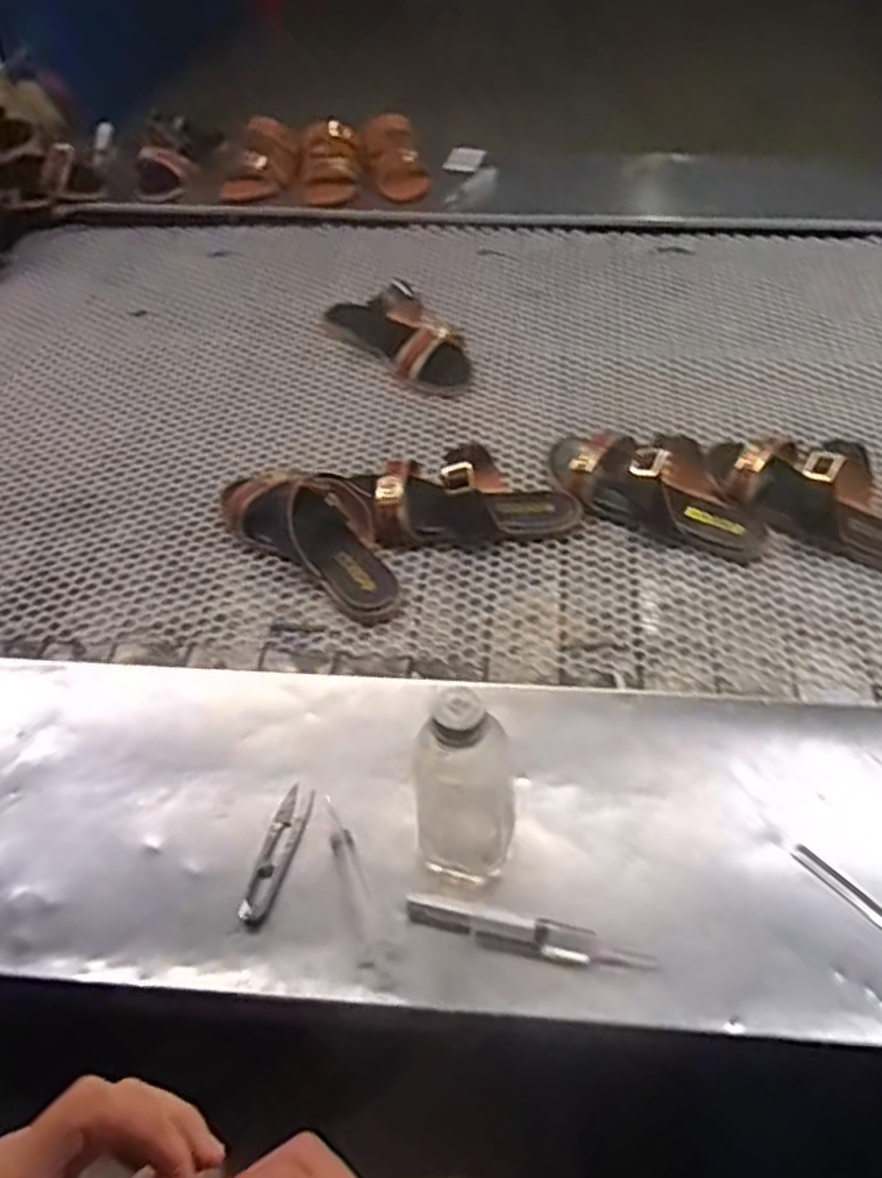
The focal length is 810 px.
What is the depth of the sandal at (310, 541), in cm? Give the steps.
Opposite edges: (226, 486), (399, 607)
True size ~ 20.2 cm
Apparent size = sqrt((399 - 226)**2 + (607 - 486)**2) = 211 px
Depth = focal length * true size / apparent size = 810 * 20.2 / 211 = 77.5 cm
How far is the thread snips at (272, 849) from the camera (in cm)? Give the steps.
Opposite edges: (303, 789), (247, 928)
True size ~ 10.6 cm
Apparent size = sqrt((303 - 247)**2 + (928 - 789)**2) = 150 px
Depth = focal length * true size / apparent size = 810 * 10.6 / 150 = 57.2 cm
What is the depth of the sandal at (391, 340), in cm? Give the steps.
Opposite edges: (325, 312), (471, 381)
True size ~ 19.9 cm
Apparent size = sqrt((471 - 325)**2 + (381 - 312)**2) = 161 px
Depth = focal length * true size / apparent size = 810 * 19.9 / 161 = 100.1 cm
